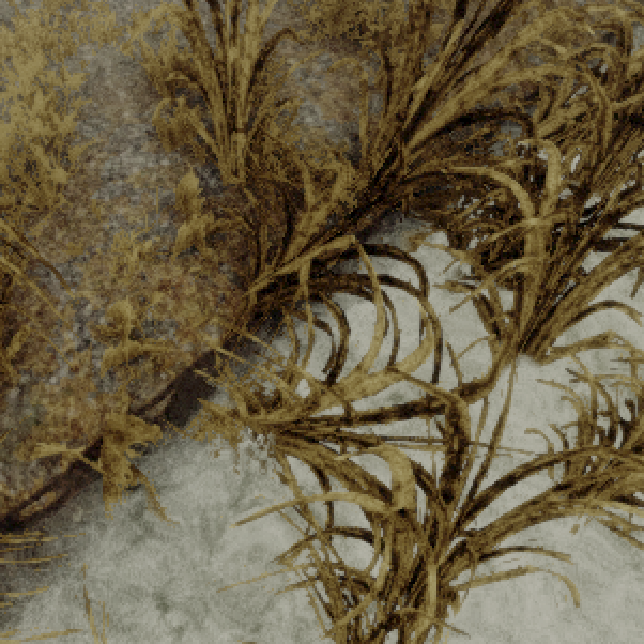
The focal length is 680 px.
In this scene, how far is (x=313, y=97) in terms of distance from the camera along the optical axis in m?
4.14

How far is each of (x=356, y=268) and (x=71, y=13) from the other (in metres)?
2.86

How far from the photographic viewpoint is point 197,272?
138 inches

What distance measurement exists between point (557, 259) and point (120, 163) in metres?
2.41

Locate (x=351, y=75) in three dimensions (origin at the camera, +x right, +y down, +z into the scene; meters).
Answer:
(0.19, -1.59, 4.25)

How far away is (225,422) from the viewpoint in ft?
10.5

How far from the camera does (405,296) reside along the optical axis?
3.91 metres

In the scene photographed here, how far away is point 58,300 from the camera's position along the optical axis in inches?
131

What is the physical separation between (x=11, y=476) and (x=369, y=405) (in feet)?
5.65

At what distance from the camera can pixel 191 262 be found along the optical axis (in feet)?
11.6

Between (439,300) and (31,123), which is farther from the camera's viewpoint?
(439,300)

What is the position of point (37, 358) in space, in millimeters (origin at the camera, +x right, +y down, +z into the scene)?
(-1360, 163, 3197)

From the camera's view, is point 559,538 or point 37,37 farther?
point 37,37

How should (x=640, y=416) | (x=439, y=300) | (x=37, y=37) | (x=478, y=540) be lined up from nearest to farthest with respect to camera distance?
(x=478, y=540) < (x=640, y=416) < (x=439, y=300) < (x=37, y=37)

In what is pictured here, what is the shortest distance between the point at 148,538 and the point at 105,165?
2.00 meters

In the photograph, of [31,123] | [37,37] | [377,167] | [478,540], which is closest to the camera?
[478,540]

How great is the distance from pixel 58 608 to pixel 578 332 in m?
2.90

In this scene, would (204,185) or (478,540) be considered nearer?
(478,540)

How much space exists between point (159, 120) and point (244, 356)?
1.41 meters

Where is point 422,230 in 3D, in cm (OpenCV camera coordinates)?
(55, -55, 397)

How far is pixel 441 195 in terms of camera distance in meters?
3.76

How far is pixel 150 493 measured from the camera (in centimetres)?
310

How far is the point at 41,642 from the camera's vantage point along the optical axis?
2.97 meters
